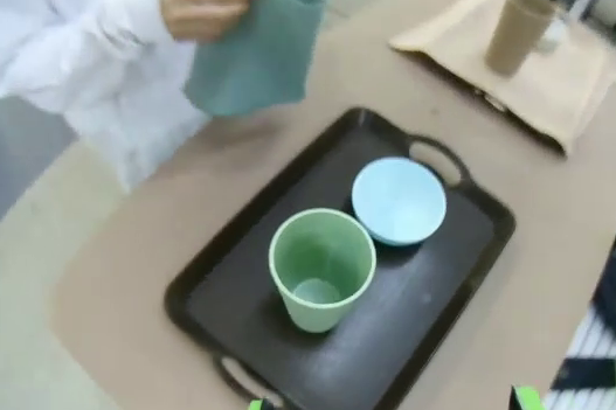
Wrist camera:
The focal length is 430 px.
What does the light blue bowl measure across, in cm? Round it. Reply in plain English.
About 11 centimetres across.
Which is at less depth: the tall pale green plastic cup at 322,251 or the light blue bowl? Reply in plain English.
The closer one is the tall pale green plastic cup.
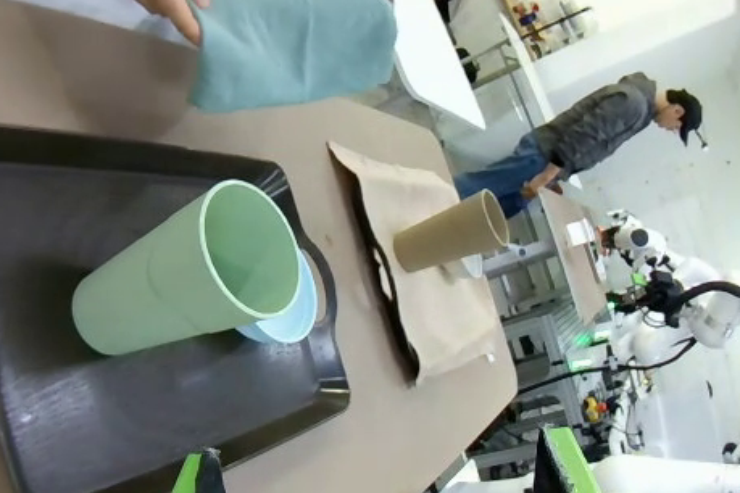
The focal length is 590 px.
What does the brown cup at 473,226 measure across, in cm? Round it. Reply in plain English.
About 7 centimetres across.
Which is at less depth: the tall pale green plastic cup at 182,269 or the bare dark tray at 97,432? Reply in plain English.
The closer one is the tall pale green plastic cup.
